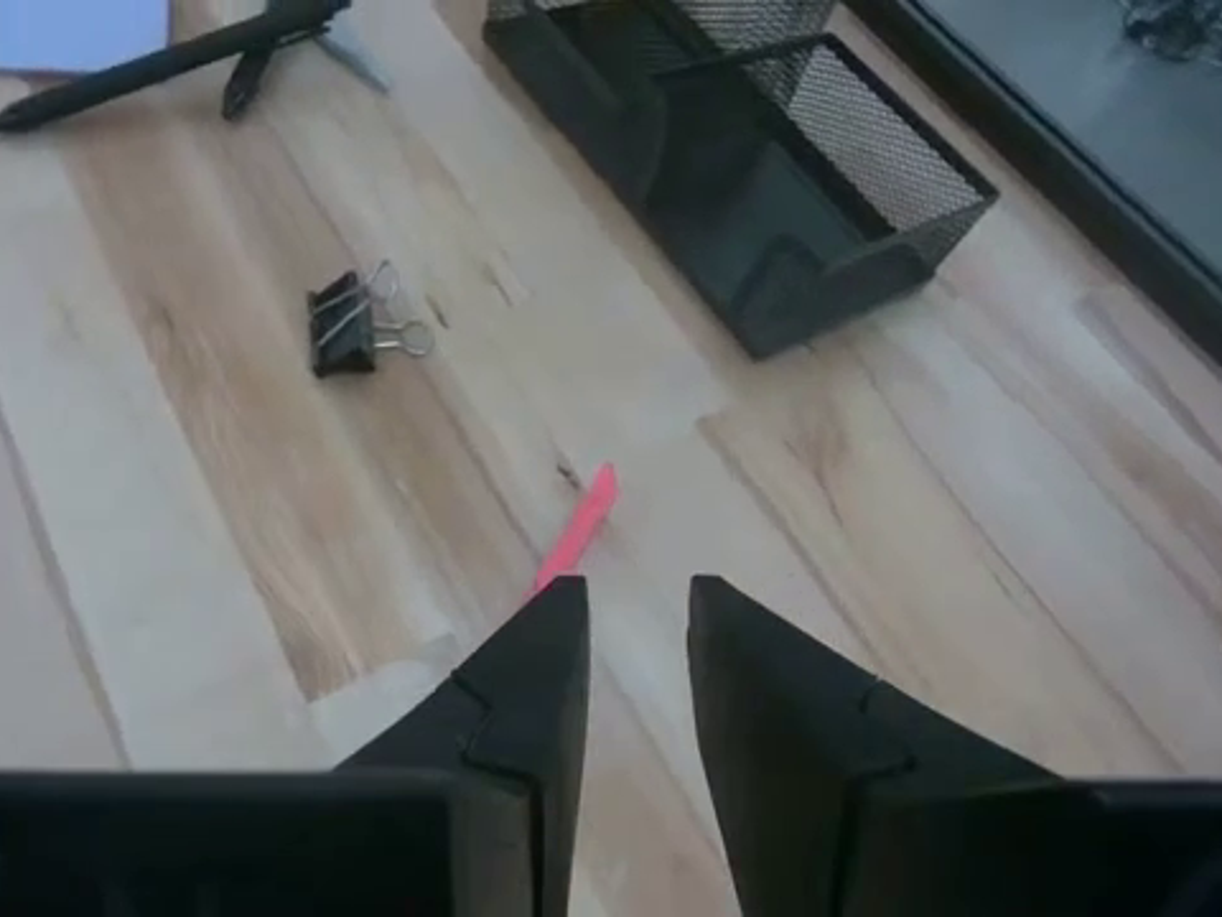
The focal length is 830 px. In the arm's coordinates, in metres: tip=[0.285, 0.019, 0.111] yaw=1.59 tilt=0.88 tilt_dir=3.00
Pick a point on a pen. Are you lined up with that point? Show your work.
Pen: pixel (67, 92)
Spot straight below the gripper: (504, 761)
Gap right in the picture ≈ -0.170 m
Gap up in the picture ≈ 0.224 m
Picture right, in the arm's axes = (cos(yaw), sin(yaw)) = (cos(1.59), sin(1.59)) = (-0.019, 1.000)
Picture up, in the arm's axes = (-sin(yaw), cos(yaw)) = (-1.000, -0.019)
Move = gap right × picture right + gap up × picture up = -0.170 × (-0.019, 1.000) + 0.224 × (-1.000, -0.019) = (-0.221, -0.174) m
New position = tip + move = (0.285, 0.019) + (-0.221, -0.174) = (0.064, -0.155) m
Length of the move = √((-0.221)² + (-0.174)²) = 0.281 m
Lined up (within 0.02 m)? 0.281 ≥ 0.02, so no
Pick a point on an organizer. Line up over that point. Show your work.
Organizer: pixel (803, 194)
Spot straight below the gripper: (504, 761)
Gap right in the picture ≈ 0.126 m
Gap up in the picture ≈ 0.246 m
Picture right, in the arm's axes = (cos(yaw), sin(yaw)) = (cos(1.59), sin(1.59)) = (-0.019, 1.000)
Picture up, in the arm's axes = (-sin(yaw), cos(yaw)) = (-1.000, -0.019)
Move = gap right × picture right + gap up × picture up = 0.126 × (-0.019, 1.000) + 0.246 × (-1.000, -0.019) = (-0.248, 0.121) m
New position = tip + move = (0.285, 0.019) + (-0.248, 0.121) = (0.037, 0.140) m
Length of the move = √((-0.248)² + 0.121²) = 0.276 m
Lined up before moving (within 0.02 m)? 0.276 ≥ 0.02, so no
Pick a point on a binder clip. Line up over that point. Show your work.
Binder clip: pixel (350, 334)
Spot straight below the gripper: (504, 761)
Gap right in the picture ≈ -0.057 m
Gap up in the picture ≈ 0.130 m
Picture right, in the arm's axes = (cos(yaw), sin(yaw)) = (cos(1.59), sin(1.59)) = (-0.019, 1.000)
Picture up, in the arm's axes = (-sin(yaw), cos(yaw)) = (-1.000, -0.019)
Move = gap right × picture right + gap up × picture up = -0.057 × (-0.019, 1.000) + 0.130 × (-1.000, -0.019) = (-0.129, -0.059) m
New position = tip + move = (0.285, 0.019) + (-0.129, -0.059) = (0.156, -0.040) m
Length of the move = √((-0.129)² + (-0.059)²) = 0.142 m
Lined up before moving (within 0.02 m)? 0.142 ≥ 0.02, so no
